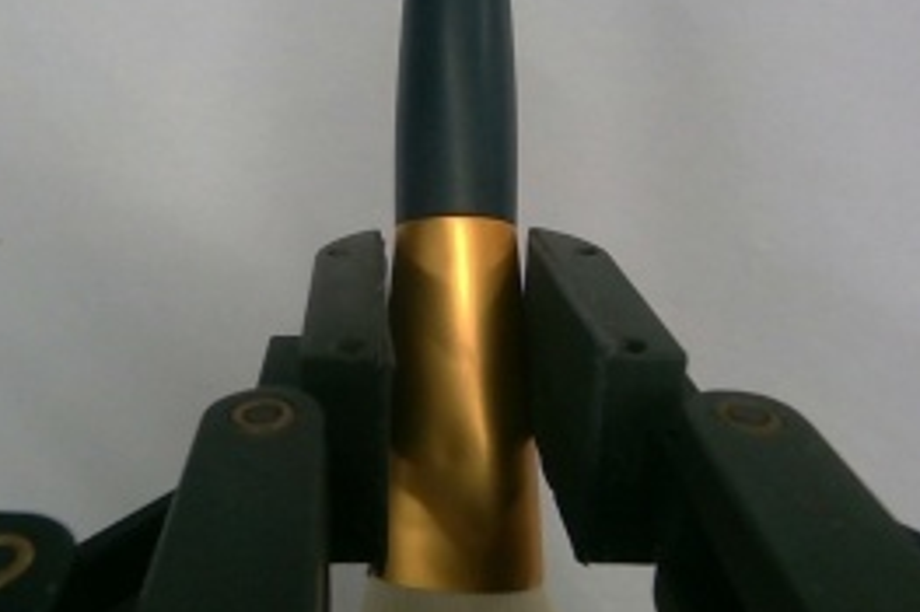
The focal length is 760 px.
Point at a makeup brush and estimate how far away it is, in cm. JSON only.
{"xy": [453, 159], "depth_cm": 9.4}
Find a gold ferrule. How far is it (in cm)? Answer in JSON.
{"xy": [463, 466], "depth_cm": 8.6}
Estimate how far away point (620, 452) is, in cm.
7.5
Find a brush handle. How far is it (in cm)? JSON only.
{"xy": [453, 103], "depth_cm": 9.4}
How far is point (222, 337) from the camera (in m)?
0.18
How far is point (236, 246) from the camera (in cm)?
18.5
